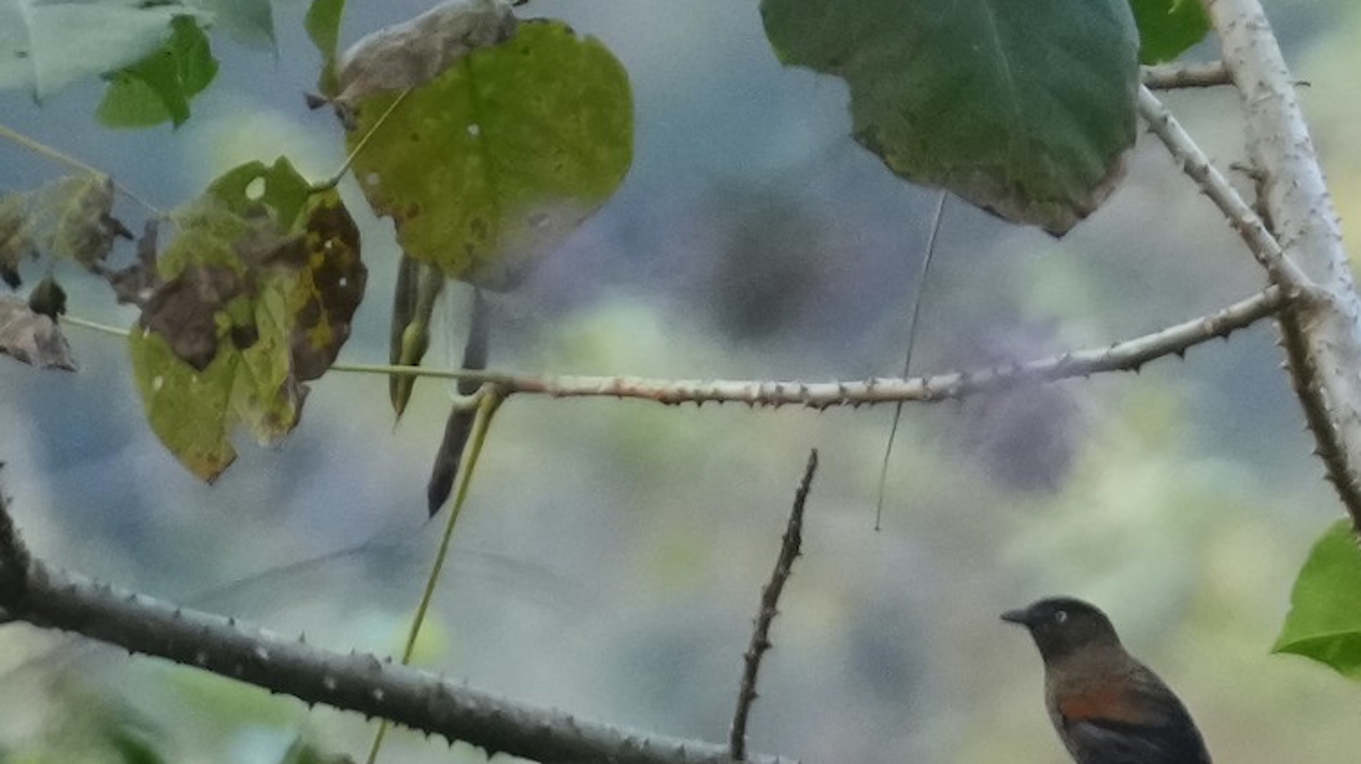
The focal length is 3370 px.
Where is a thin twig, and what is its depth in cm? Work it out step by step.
Location: (878, 388)
Endpoints: (339, 368), (1287, 298)
Size in the image = sqrt((1287 - 339)**2 + (368 - 298)**2) = 951 px
Real size ~ 43.9 cm
Distance = focal length * real size / size in the image = 3370 * 43.9 / 951 = 155.6 cm
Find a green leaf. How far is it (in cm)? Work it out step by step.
Location: (246, 312)
Endpoints: (181, 462), (301, 179)
Size in the image = sqrt((301 - 181)**2 + (462 - 179)**2) = 307 px
Real size ~ 13.2 cm
Distance = focal length * real size / size in the image = 3370 * 13.2 / 307 = 144.9 cm
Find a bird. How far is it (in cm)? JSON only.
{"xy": [1134, 736], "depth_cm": 191.3}
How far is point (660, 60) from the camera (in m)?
2.411
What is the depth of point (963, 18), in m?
1.167
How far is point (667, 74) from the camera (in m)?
2.409
